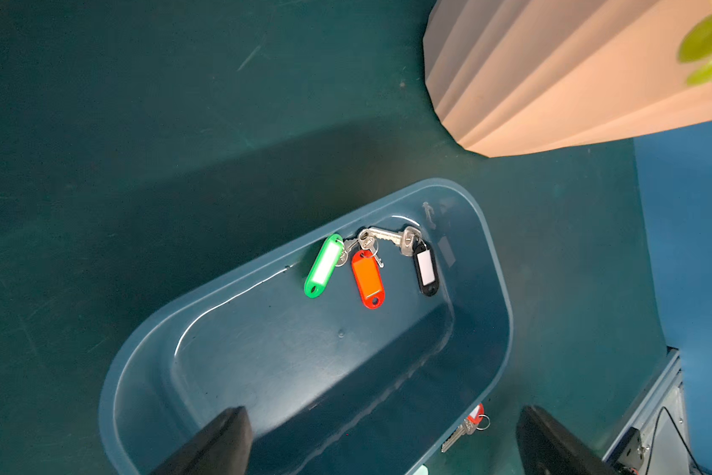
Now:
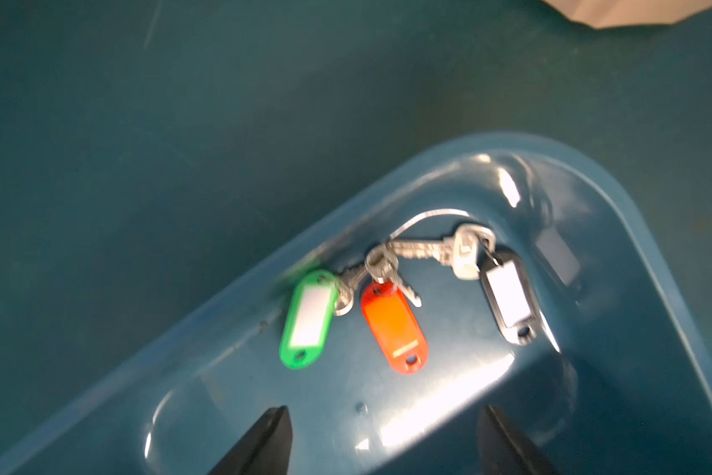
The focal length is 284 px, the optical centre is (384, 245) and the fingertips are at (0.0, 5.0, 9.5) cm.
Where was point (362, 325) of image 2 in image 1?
[350, 275]
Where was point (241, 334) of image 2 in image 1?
[272, 272]
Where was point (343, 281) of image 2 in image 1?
[343, 246]
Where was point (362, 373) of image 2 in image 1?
[345, 306]
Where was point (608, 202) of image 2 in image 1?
[474, 218]
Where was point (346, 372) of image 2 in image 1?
[336, 304]
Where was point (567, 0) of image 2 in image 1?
[458, 133]
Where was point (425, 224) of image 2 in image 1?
[389, 222]
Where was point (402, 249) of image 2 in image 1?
[376, 233]
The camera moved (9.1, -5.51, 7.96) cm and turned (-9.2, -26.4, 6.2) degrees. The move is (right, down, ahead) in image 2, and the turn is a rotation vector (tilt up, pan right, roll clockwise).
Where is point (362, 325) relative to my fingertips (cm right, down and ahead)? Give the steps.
Match in image 1: (350, 275)
Lens distortion: small
Corrected for the turn = (350, 275) rotated by (9.2, 26.4, -6.2) degrees = (486, 225)
Shift in x = 486 − 362 = 124 px
Pixels from centre = 486 − 384 = 102 px
Depth = (focal length × move right − pixels from centre × move ahead) / shift = (284 × 9.1 − 102 × 7.96) / 124 = (2584.4 − 811.92) / 124 = 1772.48 / 124 = 14.3 cm
Right of the camera ≈ -1.1 cm
Down from the camera ≈ 3.7 cm
Offset = (right, down, depth) − fingertips = (-1.1, 3.7, 14.3) − (0.0, 5.0, 9.5) = (-1.1, -1.3, 4.8) cm
Would closing now pinch that exact spot? no
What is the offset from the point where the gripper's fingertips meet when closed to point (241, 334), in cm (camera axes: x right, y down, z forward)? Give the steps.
Match in image 1: (272, 272)
Lens distortion: small
Corrected for the turn = (272, 272) rotated by (9.2, 26.4, -6.2) degrees = (409, 230)
Shift in x = 409 − 241 = 168 px
Pixels from centre = 409 − 384 = 25 px
Depth = (focal length × move right − pixels from centre × move ahead) / shift = (284 × 9.1 − 25 × 7.96) / 168 = (2584.4 − 199) / 168 = 2385.4 / 168 = 14.2 cm
Right of the camera ≈ -7.2 cm
Down from the camera ≈ 4.1 cm
Offset = (right, down, depth) − fingertips = (-7.2, 4.1, 14.2) − (0.0, 5.0, 9.5) = (-7.2, -0.9, 4.7) cm
Would closing now pinch that exact spot? no
